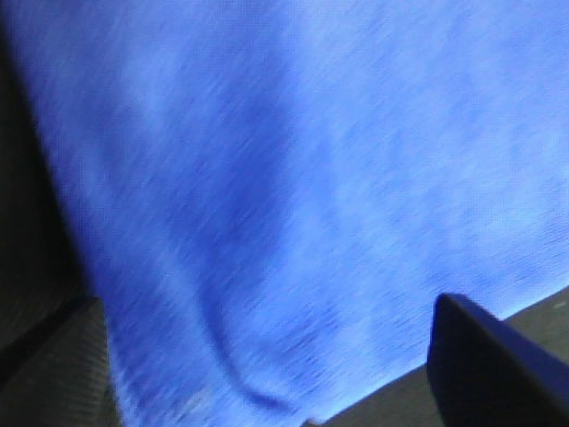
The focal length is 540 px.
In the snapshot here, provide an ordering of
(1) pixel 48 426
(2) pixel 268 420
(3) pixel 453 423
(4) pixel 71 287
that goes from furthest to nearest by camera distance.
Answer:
(2) pixel 268 420 > (4) pixel 71 287 > (3) pixel 453 423 > (1) pixel 48 426

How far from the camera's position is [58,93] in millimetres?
124

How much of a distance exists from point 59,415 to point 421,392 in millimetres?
154

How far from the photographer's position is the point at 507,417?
0.091 m

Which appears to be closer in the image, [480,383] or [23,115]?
[480,383]

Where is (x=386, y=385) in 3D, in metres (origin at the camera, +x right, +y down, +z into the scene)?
(0.037, 0.063, 0.203)

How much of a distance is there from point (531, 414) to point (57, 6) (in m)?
0.123

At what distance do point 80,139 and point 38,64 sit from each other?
19mm

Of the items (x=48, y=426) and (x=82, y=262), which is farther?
(x=82, y=262)

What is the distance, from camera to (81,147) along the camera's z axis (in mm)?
128

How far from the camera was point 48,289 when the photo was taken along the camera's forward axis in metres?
0.135

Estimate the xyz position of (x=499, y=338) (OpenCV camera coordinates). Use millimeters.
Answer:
(38, 22, 98)

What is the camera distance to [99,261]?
0.135 metres

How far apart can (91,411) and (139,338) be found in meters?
0.034

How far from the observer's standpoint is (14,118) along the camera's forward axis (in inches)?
4.90

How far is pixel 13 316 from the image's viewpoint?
13.2 cm

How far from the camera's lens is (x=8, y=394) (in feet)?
0.257
